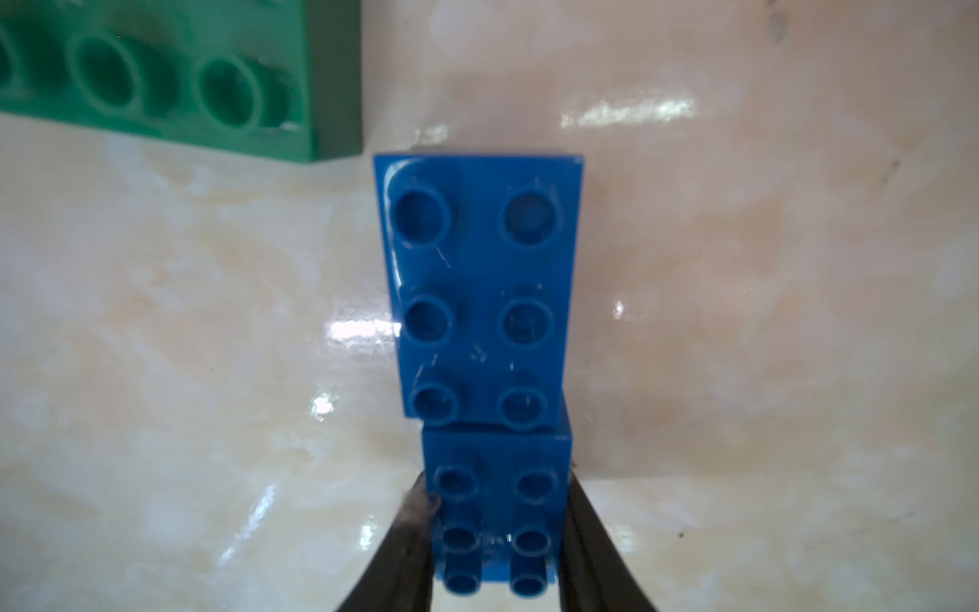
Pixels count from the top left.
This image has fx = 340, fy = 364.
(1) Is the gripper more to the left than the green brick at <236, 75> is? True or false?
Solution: False.
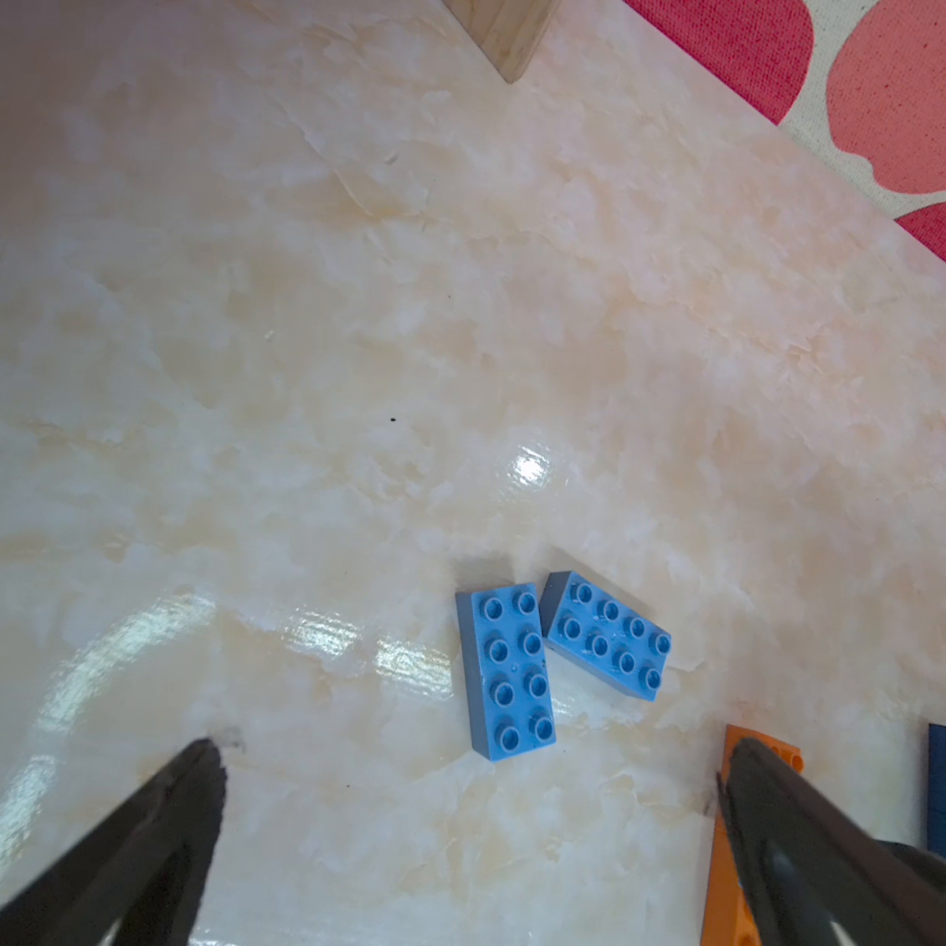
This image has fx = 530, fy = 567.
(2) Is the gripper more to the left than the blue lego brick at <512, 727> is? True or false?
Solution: True.
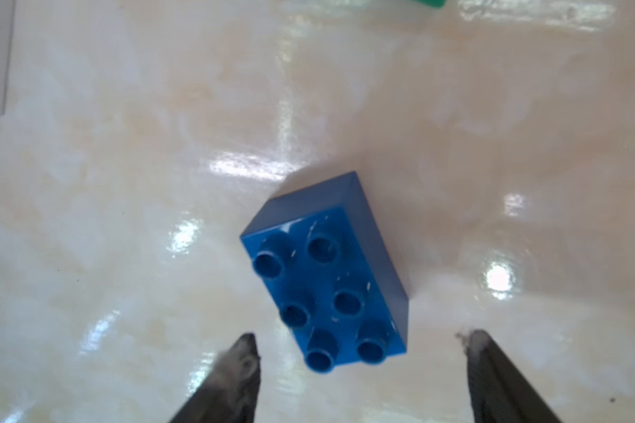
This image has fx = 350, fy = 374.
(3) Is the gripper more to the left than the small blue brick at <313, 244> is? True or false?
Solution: False.
